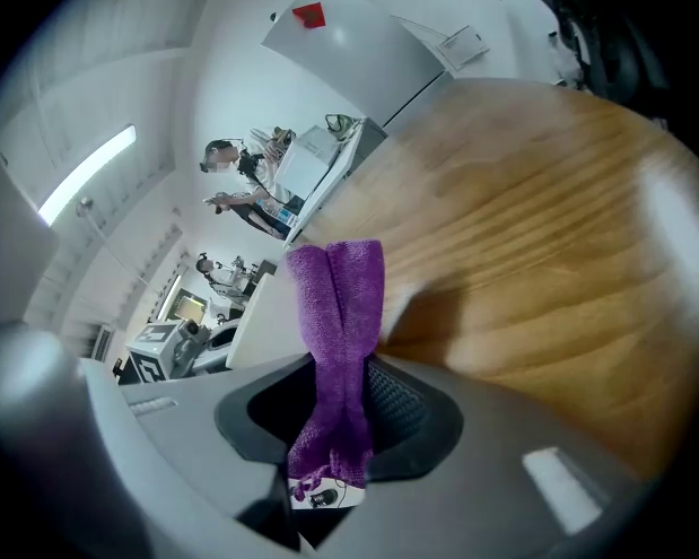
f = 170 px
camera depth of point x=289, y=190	1022 millimetres
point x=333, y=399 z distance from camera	88 millimetres
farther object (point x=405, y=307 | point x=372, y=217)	Point x=372, y=217
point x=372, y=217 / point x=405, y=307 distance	166 millimetres
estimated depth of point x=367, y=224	252 millimetres
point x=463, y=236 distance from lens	112 millimetres
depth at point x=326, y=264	97 millimetres
